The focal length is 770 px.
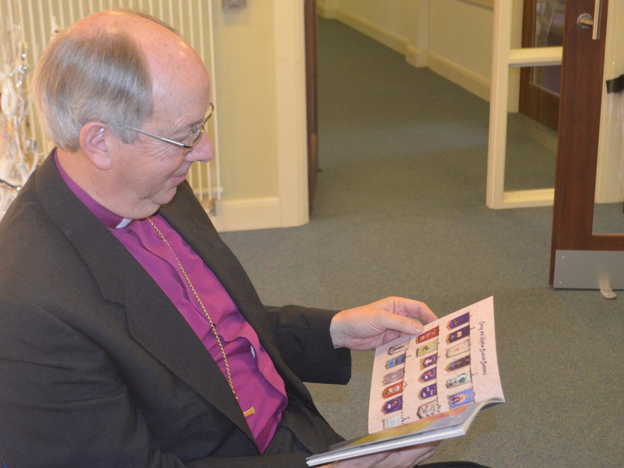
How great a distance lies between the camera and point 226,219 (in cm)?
425

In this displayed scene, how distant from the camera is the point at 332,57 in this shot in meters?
9.25

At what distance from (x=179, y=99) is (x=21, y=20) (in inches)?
99.9

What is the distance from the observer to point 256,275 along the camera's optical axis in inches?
144

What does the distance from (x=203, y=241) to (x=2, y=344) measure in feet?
1.73

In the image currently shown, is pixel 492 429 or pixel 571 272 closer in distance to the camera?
pixel 492 429

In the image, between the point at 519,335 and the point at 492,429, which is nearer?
the point at 492,429

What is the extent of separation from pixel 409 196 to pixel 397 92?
302 cm

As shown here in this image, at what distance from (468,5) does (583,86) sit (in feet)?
14.3

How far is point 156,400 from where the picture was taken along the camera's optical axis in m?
1.19

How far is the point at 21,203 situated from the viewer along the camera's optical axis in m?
1.22

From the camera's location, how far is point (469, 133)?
597 centimetres

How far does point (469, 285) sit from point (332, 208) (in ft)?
4.08

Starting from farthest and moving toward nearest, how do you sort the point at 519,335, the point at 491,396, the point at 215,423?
1. the point at 519,335
2. the point at 215,423
3. the point at 491,396

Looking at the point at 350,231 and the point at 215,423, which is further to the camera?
the point at 350,231

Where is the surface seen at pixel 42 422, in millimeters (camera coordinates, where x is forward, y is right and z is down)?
(1051, -374, 262)

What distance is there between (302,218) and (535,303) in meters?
1.47

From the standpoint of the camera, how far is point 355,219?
4325mm

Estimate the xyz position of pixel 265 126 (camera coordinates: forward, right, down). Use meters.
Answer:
(4.10, -0.25, -0.58)

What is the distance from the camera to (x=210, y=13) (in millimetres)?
3755

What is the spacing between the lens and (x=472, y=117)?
6441 mm

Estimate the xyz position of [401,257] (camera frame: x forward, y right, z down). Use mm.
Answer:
(3810, 441, 115)

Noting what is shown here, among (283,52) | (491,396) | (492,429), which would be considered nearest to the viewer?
(491,396)
